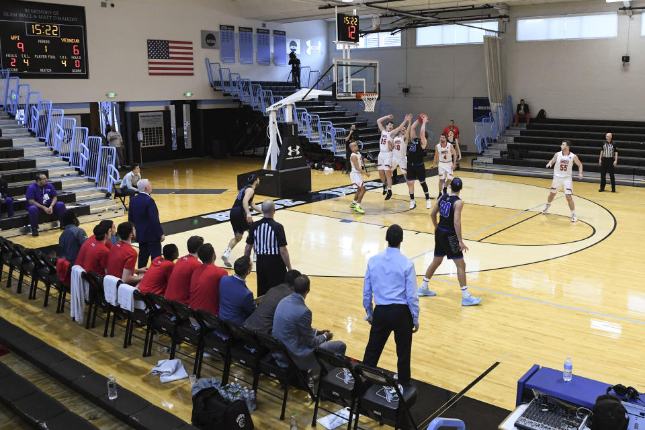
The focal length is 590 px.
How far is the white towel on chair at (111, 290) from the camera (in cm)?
653.9
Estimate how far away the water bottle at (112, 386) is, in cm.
521.1
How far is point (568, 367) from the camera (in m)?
4.23
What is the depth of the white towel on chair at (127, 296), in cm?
634.4
